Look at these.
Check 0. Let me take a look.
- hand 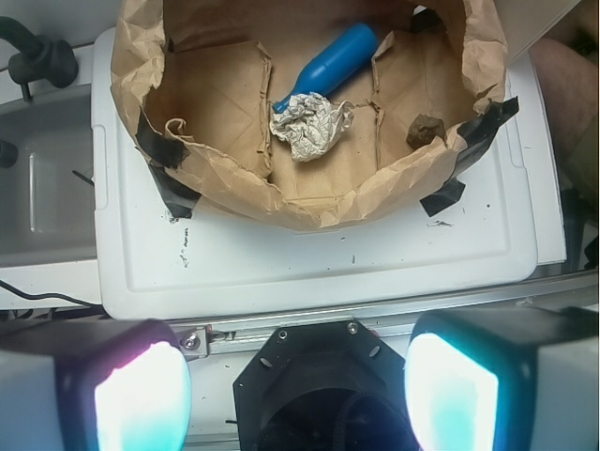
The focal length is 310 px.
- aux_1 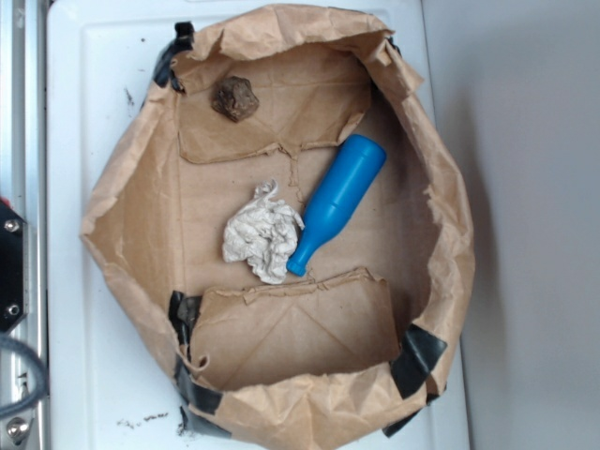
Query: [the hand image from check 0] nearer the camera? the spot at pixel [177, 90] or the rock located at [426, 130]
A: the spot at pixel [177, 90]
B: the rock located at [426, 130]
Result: B
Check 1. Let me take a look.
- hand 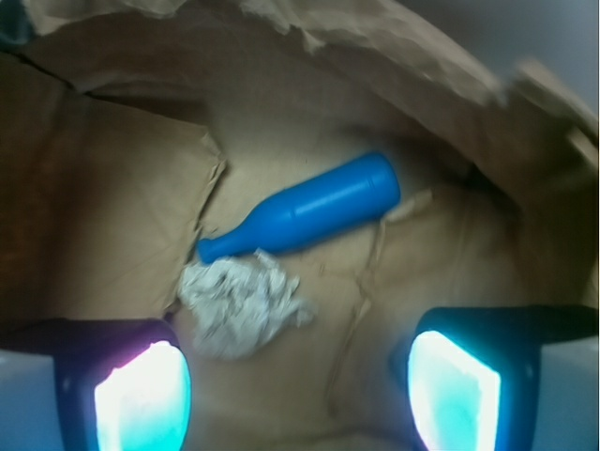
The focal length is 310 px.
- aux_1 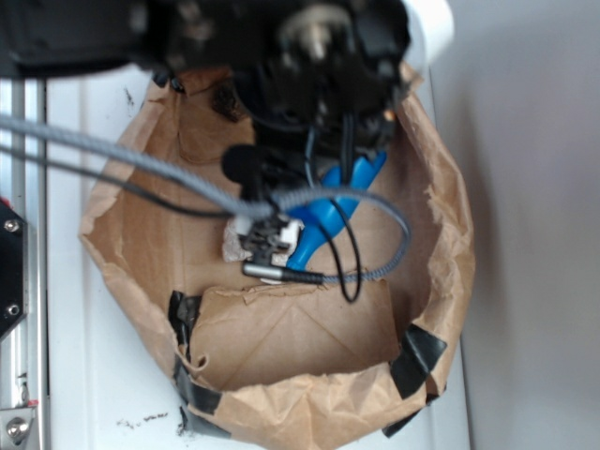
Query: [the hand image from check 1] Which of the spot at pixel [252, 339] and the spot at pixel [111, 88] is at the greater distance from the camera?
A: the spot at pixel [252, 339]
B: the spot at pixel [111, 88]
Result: B
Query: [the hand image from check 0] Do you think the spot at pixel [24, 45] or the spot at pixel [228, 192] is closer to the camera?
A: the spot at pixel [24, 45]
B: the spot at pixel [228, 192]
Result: B
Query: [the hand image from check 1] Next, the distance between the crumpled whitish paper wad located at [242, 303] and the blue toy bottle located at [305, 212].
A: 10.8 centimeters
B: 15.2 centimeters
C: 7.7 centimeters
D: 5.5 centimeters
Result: D
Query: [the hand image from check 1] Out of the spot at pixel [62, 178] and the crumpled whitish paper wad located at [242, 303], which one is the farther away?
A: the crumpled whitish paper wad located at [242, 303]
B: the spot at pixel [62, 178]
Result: B
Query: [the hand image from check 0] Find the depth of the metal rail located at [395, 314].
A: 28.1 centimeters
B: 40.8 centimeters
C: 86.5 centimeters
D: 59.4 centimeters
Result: A
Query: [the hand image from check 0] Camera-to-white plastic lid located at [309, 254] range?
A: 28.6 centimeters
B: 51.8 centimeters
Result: A
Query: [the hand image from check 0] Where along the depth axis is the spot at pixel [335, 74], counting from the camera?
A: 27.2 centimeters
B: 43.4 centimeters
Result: A
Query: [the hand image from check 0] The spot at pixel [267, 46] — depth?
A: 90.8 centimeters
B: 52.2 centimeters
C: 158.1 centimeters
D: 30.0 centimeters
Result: D
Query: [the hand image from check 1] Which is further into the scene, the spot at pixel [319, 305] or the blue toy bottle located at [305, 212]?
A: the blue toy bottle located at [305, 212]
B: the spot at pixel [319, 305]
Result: B
